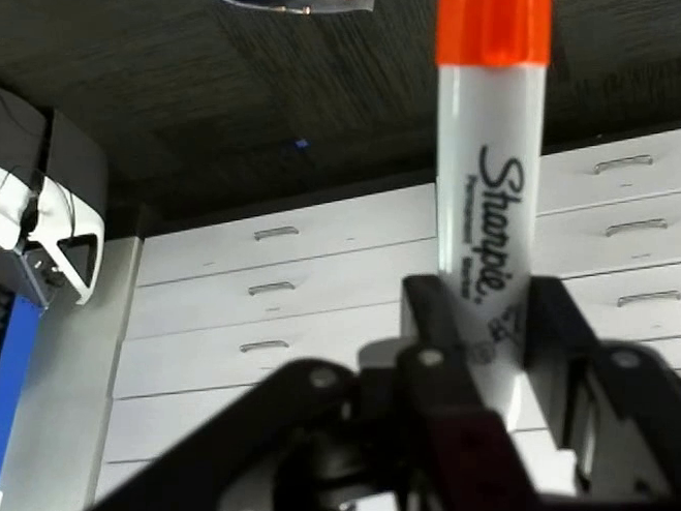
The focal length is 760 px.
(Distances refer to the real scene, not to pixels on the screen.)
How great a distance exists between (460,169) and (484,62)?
21 mm

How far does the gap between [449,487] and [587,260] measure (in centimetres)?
162.2

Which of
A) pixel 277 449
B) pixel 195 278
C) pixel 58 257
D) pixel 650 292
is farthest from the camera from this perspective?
pixel 195 278

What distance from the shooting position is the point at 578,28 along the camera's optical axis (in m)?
1.46

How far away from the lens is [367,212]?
6.472 ft

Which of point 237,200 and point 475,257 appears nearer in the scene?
point 475,257

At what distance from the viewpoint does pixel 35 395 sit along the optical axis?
82.66 inches

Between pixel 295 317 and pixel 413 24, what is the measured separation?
2.582ft

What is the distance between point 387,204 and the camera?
1.95m

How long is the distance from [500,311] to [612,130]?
1779 mm

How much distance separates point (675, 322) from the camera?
1.49m

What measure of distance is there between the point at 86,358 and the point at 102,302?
0.553ft

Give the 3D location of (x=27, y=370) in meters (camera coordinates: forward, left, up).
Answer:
(1.974, 0.809, -0.298)

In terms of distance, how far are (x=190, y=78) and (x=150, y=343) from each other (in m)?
0.78

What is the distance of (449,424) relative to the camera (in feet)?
0.33

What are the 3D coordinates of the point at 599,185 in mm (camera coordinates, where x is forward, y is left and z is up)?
(1694, -582, 157)

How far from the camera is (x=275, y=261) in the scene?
201.9 cm

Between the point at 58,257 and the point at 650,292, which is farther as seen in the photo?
the point at 58,257

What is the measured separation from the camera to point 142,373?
6.634ft

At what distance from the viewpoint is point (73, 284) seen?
197.7 centimetres

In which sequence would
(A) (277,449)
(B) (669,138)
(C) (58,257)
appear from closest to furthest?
(A) (277,449) < (B) (669,138) < (C) (58,257)

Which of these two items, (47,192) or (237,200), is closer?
(47,192)

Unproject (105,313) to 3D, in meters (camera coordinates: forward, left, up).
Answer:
(2.151, 0.662, -0.165)
